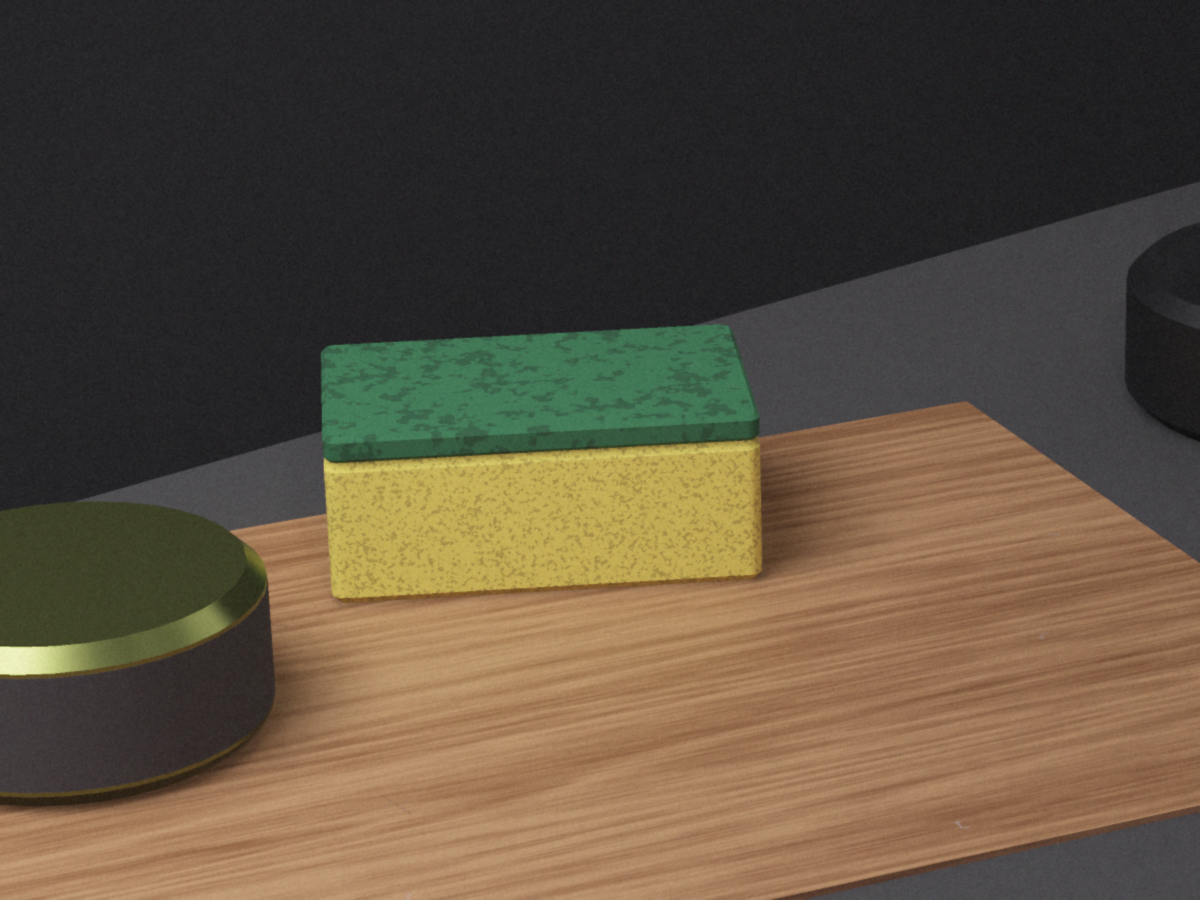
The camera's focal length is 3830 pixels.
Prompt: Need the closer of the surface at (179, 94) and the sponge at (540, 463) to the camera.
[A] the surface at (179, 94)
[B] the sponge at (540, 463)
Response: B

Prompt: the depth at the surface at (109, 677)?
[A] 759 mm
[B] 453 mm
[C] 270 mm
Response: A

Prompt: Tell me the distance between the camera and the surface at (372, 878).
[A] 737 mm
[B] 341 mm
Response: A

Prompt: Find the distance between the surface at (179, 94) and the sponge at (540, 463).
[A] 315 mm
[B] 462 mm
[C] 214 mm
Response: B

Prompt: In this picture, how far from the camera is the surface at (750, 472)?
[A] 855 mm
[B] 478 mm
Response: A

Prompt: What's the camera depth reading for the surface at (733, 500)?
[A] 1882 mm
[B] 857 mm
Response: B

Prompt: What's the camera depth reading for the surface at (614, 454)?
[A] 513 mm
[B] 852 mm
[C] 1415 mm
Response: B

